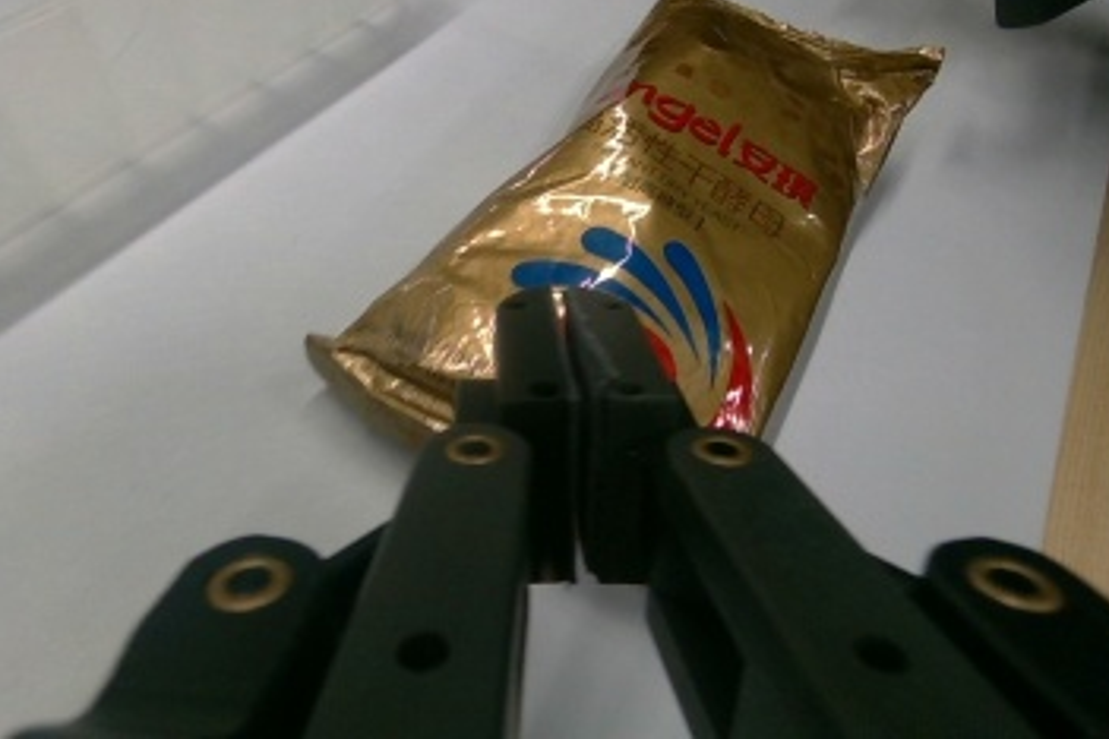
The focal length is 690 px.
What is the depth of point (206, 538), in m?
0.14
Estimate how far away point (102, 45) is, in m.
0.16
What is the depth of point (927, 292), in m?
0.20
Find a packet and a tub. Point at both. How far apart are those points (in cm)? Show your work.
Packet: at (680, 184), depth ≈ 15.9 cm
Tub: at (80, 77), depth ≈ 16.3 cm
Gap across the image ≈ 14.5 cm
Depth gap = 16.3 - 15.9 = 0.4 cm
Straight-line distance = √(gap across the image² + depth gap²) = √(14.5² + 0.4²) = 14.5 cm
